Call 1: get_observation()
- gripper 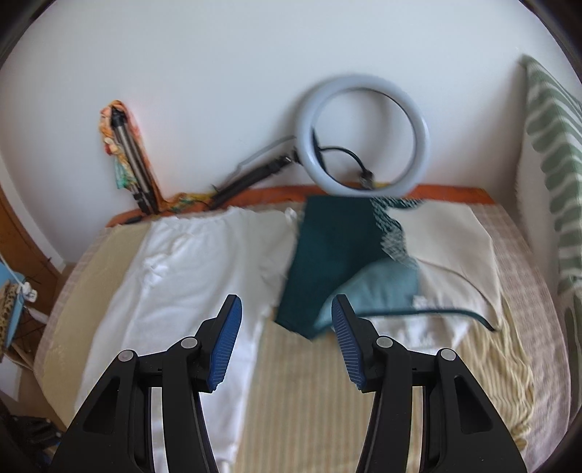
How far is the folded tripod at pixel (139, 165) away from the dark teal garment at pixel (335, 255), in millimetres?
497
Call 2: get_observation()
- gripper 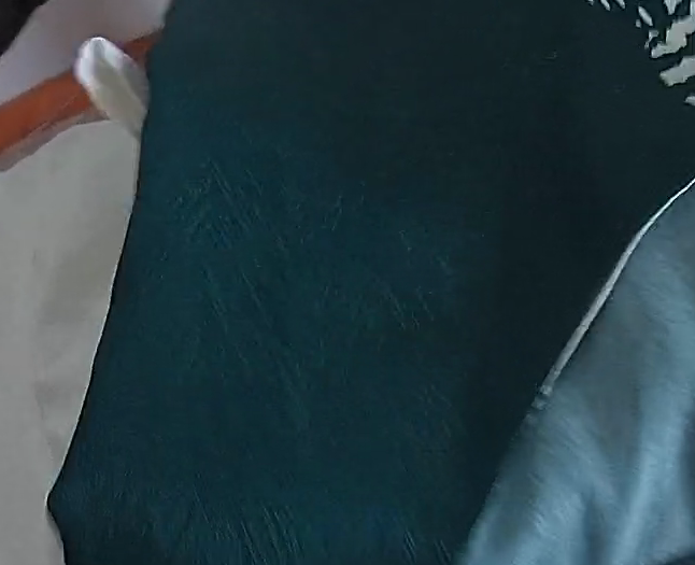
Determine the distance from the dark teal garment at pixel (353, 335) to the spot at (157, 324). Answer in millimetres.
30
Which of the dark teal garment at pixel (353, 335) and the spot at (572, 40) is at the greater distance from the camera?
spot at (572, 40)
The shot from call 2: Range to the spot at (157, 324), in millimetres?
97
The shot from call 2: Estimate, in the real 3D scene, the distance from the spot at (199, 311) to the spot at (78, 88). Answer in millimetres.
259
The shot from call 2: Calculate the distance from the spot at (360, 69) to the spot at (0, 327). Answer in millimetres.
147
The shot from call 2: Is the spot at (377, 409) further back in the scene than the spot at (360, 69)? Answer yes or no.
No
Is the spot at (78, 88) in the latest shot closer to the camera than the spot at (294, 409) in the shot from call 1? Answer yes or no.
No
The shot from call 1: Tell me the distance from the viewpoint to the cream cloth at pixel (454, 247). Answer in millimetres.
219
